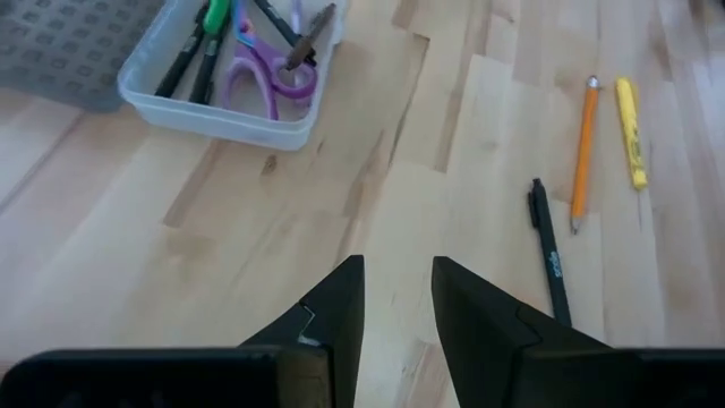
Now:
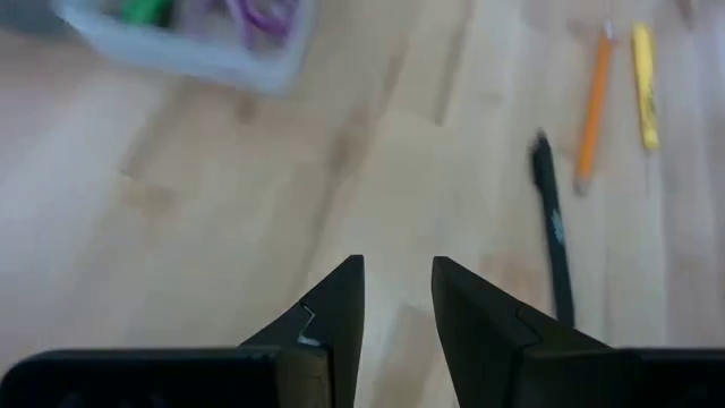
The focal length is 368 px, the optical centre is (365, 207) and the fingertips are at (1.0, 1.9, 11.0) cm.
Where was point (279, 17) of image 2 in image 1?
[300, 85]
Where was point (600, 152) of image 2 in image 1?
[592, 193]
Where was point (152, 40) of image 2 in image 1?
[194, 112]
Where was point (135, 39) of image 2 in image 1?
[180, 111]
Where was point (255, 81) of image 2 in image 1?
[279, 141]
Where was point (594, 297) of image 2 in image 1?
[594, 326]
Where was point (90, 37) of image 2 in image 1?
[143, 112]
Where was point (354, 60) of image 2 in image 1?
[364, 119]
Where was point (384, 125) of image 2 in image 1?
[393, 174]
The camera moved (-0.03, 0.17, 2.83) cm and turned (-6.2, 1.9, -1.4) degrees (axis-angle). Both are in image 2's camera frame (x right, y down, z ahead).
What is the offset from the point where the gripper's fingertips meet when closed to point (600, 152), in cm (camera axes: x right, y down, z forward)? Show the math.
Same point in image 1: (592, 193)
Lens distortion: small
Corrected for the turn = (592, 193) rotated by (6.2, -1.9, 1.4) degrees = (578, 159)
Shift in x = 578 - 600 = -22 px
Pixels from centre = 578 - 365 = 213 px
Depth = (focal length * move right - pixels from centre * move ahead) / shift = (368 * (-0.03) - 213 * 2.83) / (-22) = (-11.04 - 602.79) / (-22) = -613.83 / (-22) = 27.9 cm
Right of the camera: about 18.1 cm
Down from the camera: about -4.2 cm
From the fingertips = (right, down, depth) - fingertips = (18.1, -4.2, 27.9) - (1.0, 1.9, 11.0) = (17.1, -6.1, 16.9) cm
Would closing now pinch that exact spot? no
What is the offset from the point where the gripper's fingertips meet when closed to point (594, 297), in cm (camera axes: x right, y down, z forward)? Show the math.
Same point in image 1: (594, 326)
Lens distortion: small
Corrected for the turn = (594, 326) rotated by (6.2, -1.9, 1.4) degrees = (569, 287)
Shift in x = 569 - 594 = -25 px
Pixels from centre = 569 - 365 = 204 px
Depth = (focal length * move right - pixels from centre * move ahead) / shift = (368 * (-0.03) - 204 * 2.83) / (-25) = (-11.04 - 577.32) / (-25) = -588.36 / (-25) = 23.5 cm
Right of the camera: about 14.8 cm
Down from the camera: about 5.8 cm
From the fingertips = (right, down, depth) - fingertips = (14.8, 5.8, 23.5) - (1.0, 1.9, 11.0) = (13.8, 3.9, 12.5) cm
Would closing now pinch that exact spot? no
